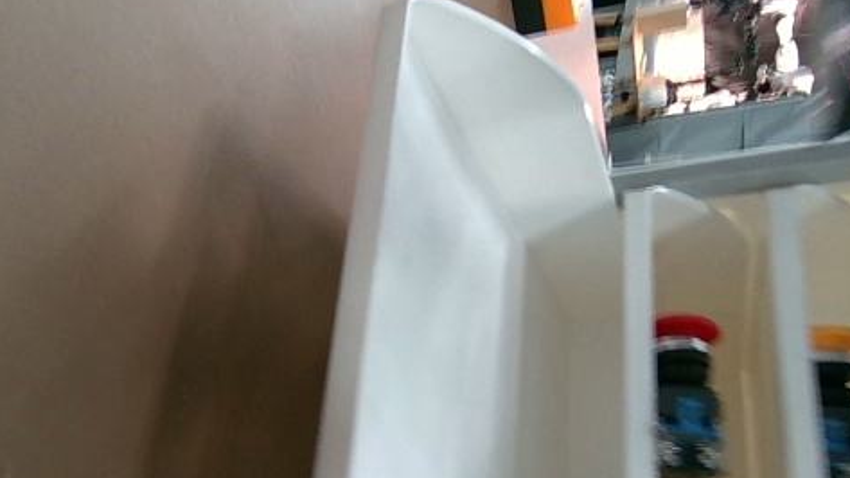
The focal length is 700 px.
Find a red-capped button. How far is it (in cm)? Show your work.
Pixel: (701, 327)
Edge pixels: (657, 323), (719, 331)
Span in the image = √((719 − 657)² + (331 − 323)²) = 63 px
Real span ≈ 2.9 cm
Depth = focal length × real span / span in the image = 700 × 2.9 / 63 = 32.2 cm
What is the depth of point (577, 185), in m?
0.368
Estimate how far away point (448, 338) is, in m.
0.309
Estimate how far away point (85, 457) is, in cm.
22.7
